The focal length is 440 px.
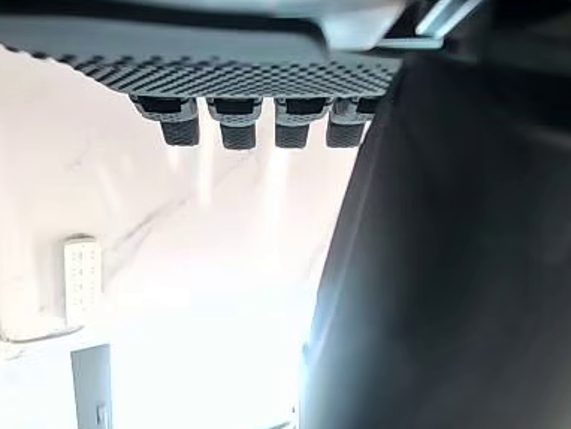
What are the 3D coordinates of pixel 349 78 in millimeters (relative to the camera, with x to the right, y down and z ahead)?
(10, -21, 70)

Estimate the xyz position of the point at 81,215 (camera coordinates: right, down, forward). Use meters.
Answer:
(-0.446, 0.003, 0.944)

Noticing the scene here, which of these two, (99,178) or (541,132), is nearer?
(541,132)

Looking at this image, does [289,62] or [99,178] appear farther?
[99,178]

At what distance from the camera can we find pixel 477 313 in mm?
50

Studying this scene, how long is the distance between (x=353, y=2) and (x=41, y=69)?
887mm

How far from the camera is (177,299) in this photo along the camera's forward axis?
119.9 cm

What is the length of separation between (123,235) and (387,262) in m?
1.042

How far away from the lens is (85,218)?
951 millimetres

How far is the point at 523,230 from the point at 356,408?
0.031m

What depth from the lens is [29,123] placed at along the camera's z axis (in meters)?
0.806

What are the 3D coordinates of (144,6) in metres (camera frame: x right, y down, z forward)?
(-0.015, -0.022, 0.047)

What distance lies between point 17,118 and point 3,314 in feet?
1.492

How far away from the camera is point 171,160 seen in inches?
39.02

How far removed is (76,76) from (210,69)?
868 millimetres

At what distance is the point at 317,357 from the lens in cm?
6.6

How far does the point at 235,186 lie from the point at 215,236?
15.0 cm

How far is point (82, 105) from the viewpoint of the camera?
2.759 ft

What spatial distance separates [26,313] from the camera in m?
0.984

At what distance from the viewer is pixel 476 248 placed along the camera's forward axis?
0.049 m
